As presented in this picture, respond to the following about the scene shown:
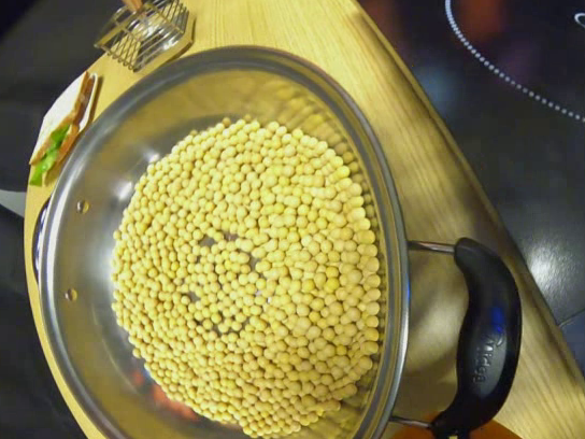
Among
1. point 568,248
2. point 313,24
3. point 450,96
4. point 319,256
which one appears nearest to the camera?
point 568,248

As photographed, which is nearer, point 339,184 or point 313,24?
point 339,184

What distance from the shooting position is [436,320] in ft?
0.572

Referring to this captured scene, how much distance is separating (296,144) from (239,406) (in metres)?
0.197

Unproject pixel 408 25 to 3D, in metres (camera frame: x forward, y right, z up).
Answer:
(0.173, 0.054, 0.136)

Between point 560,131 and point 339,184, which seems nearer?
point 560,131

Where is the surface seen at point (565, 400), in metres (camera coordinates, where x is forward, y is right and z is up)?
(0.127, 0.148, -0.124)

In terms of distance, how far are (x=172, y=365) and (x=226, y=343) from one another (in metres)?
0.060

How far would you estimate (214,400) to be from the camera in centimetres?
21.4

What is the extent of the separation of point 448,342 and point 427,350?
0.045ft

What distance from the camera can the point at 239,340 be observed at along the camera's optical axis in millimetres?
214

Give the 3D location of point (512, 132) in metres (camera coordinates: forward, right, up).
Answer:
(0.126, 0.093, 0.047)

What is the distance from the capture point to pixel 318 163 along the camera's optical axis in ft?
0.694

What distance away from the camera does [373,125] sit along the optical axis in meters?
0.220

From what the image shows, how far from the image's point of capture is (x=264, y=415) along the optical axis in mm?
194

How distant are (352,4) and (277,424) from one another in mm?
392

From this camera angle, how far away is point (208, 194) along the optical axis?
24.8 centimetres

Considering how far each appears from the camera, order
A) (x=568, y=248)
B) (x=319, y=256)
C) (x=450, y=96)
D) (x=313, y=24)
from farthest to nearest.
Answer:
(x=313, y=24)
(x=319, y=256)
(x=450, y=96)
(x=568, y=248)

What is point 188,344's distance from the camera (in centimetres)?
23.0

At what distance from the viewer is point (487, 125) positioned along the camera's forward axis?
132 mm

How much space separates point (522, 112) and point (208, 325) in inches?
9.32

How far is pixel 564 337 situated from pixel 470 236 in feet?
0.295

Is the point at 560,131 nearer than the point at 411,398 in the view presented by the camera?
Yes
